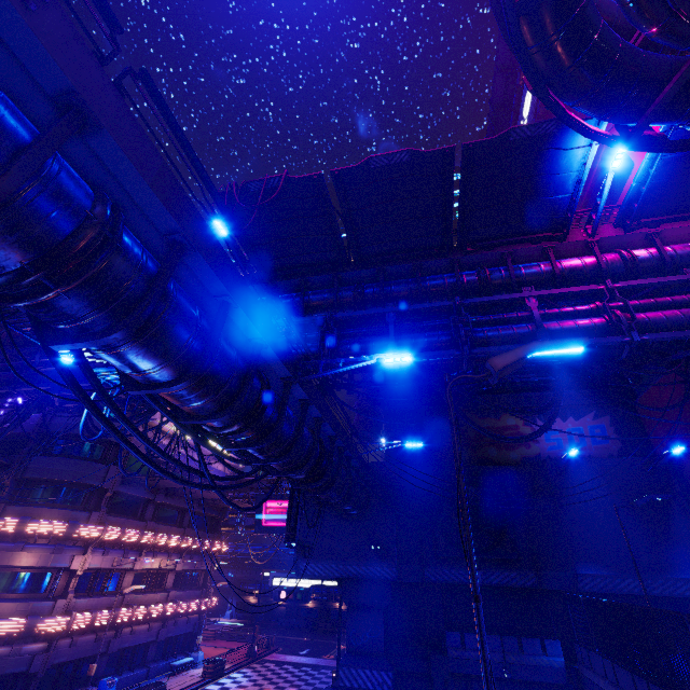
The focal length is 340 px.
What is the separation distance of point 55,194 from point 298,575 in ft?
71.7

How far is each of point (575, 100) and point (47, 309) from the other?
36.8 feet

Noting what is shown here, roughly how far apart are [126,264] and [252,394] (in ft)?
13.2

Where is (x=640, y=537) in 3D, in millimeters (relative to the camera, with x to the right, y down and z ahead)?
(14476, 9413, 16875)

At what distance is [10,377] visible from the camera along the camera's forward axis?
662 inches

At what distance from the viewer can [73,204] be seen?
4066mm

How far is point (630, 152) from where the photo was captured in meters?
19.7

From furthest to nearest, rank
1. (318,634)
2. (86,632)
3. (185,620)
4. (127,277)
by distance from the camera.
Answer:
(318,634) > (185,620) > (86,632) > (127,277)

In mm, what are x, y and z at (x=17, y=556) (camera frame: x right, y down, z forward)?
(-18895, 12233, 19922)

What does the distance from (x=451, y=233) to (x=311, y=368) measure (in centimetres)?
765

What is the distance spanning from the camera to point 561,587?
57.1 feet

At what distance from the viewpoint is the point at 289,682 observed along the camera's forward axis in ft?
90.4

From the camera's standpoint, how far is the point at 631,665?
36.2ft

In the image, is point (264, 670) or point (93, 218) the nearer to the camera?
point (93, 218)

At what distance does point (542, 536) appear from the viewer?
1848cm

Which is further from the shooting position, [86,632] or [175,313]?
[86,632]

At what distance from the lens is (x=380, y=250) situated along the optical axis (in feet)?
47.5

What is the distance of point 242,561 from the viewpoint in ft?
202

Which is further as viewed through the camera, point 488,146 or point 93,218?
point 488,146

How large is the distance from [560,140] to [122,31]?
1149cm

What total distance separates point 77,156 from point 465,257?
1266 centimetres

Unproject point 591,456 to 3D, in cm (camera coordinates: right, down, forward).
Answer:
(1523, 690, 2133)

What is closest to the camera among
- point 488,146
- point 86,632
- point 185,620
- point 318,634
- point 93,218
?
point 93,218
